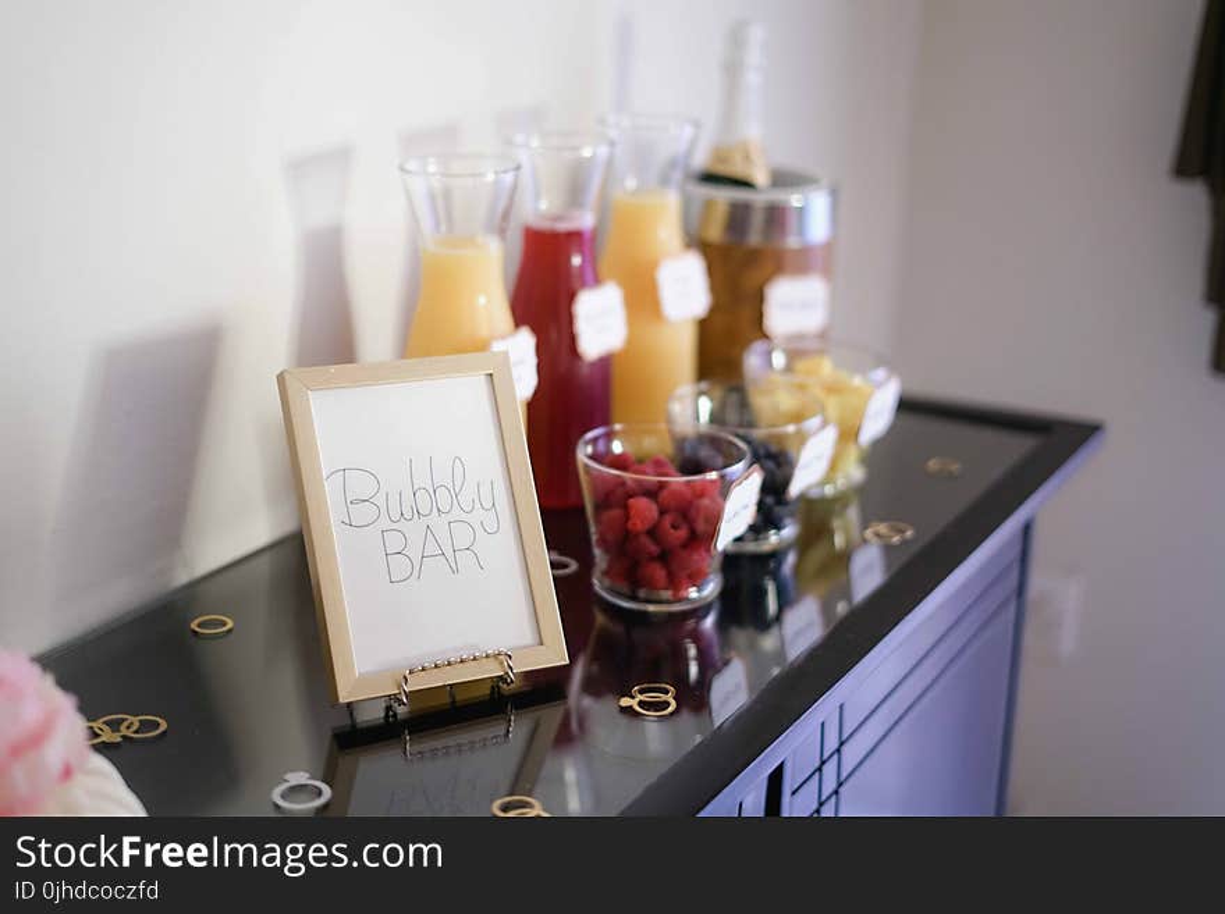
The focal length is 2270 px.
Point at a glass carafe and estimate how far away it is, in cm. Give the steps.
Position in the image: (556, 303)
Edge pixels: (561, 134), (561, 507)
Span in the image = 507 - 134 = 373 px
Real span ~ 25.8 cm
Distance = focal length * real span / span in the image = 2270 * 25.8 / 373 = 157.0 cm
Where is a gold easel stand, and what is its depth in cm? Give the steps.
Position in the image: (453, 662)
Edge pixels: (396, 703), (510, 653)
Span in the image = sqrt((510 - 396)**2 + (703 - 653)**2) = 124 px
Real span ~ 7.3 cm
Distance = focal length * real span / span in the image = 2270 * 7.3 / 124 = 133.6 cm
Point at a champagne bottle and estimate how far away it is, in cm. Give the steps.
Position in the image: (741, 111)
Edge pixels: (735, 184), (748, 20)
Span in the image = sqrt((748 - 735)**2 + (184 - 20)**2) = 165 px
Real span ~ 12.8 cm
Distance = focal length * real span / span in the image = 2270 * 12.8 / 165 = 176.1 cm
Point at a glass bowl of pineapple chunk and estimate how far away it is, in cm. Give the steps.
Position in the image: (838, 391)
Edge pixels: (757, 340), (873, 443)
Span in the image = sqrt((873 - 757)**2 + (443 - 340)**2) = 155 px
Real span ~ 11.4 cm
Distance = focal length * real span / span in the image = 2270 * 11.4 / 155 = 167.0 cm
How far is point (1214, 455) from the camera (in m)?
2.200
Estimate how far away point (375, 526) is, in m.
1.322
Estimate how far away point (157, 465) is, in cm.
143.4
